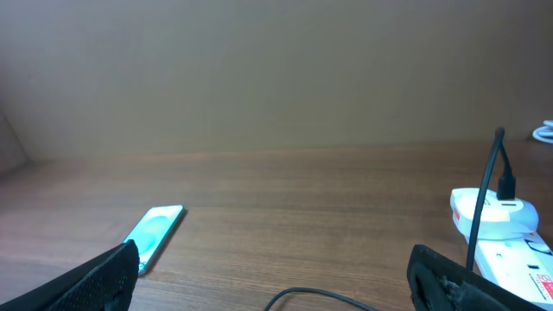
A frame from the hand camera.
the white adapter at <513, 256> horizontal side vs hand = Right.
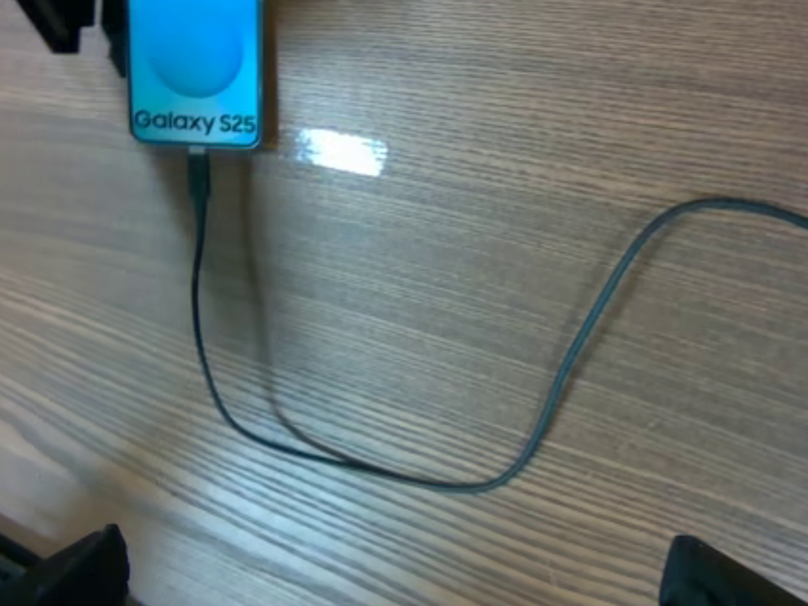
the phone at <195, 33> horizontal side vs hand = Left.
